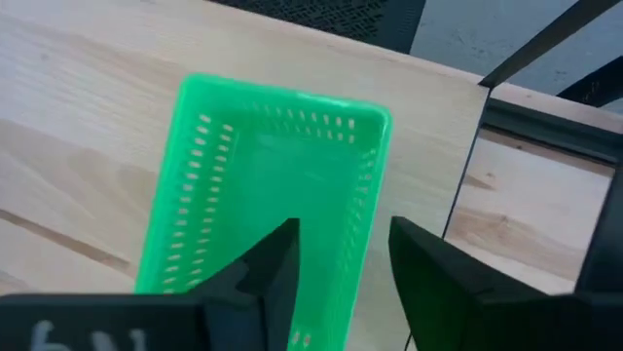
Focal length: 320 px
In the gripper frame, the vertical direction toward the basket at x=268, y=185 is down.
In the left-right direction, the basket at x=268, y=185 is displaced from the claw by 43 mm left.
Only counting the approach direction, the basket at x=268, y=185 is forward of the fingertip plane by 105 mm.
